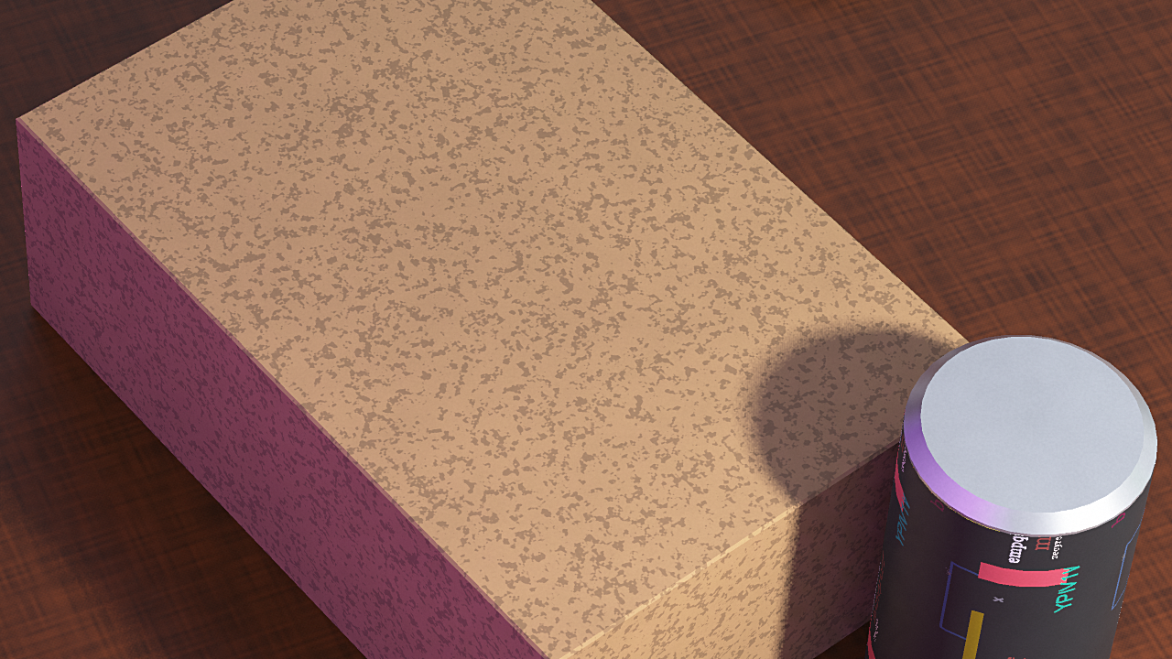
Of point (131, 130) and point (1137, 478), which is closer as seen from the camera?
point (1137, 478)

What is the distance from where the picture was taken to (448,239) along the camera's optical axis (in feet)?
4.003

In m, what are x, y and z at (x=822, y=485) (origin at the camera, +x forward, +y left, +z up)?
(1.171, -0.063, -0.042)

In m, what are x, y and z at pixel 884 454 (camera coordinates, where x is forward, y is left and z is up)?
(1.182, -0.080, -0.034)

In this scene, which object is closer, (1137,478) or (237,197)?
(1137,478)

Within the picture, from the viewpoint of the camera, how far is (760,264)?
1220 mm

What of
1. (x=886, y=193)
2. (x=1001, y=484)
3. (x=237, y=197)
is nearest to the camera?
(x=1001, y=484)

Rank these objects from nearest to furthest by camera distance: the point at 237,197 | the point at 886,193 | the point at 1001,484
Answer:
the point at 1001,484 → the point at 237,197 → the point at 886,193

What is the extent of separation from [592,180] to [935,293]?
14.0 centimetres

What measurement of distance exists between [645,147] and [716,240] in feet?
0.127

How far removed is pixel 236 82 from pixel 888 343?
20.3 cm

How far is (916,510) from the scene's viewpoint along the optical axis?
3.746ft

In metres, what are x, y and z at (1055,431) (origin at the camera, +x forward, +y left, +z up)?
(1.138, -0.121, -0.026)

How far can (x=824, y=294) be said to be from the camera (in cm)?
121.4

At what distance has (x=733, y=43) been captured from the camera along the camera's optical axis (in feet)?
4.551

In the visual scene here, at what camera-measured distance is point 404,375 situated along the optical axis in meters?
1.189

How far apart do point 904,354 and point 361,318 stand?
148 mm

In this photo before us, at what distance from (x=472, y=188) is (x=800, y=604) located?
149 mm

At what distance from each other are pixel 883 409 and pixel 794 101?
8.14 inches

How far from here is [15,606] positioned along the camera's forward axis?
123.7cm

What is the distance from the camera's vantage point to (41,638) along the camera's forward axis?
4.038 ft

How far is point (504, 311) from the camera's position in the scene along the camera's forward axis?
120.5 centimetres

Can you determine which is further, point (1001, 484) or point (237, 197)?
point (237, 197)
